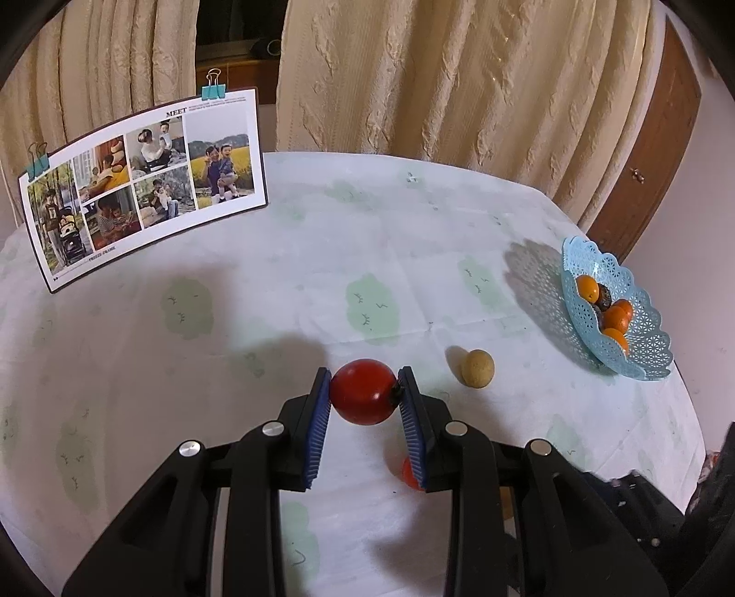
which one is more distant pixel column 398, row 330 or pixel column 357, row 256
pixel column 357, row 256
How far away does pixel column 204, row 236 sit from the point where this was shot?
10.0 inches
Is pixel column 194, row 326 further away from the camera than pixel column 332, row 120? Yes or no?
no
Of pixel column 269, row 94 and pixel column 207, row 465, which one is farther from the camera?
pixel column 269, row 94
